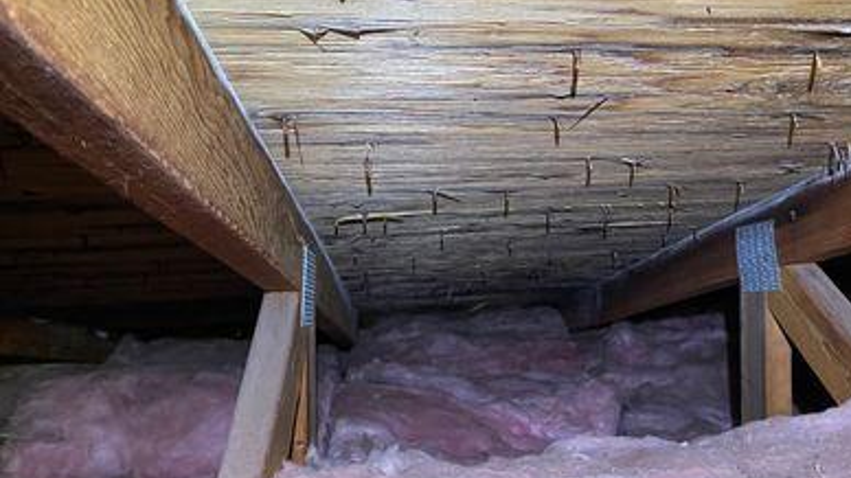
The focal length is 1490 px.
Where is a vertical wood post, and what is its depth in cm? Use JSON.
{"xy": [305, 400], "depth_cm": 205.6}
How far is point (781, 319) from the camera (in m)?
2.04
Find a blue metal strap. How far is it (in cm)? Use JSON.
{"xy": [757, 257], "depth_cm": 208.3}
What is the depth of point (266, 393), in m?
1.74
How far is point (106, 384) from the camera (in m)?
2.59
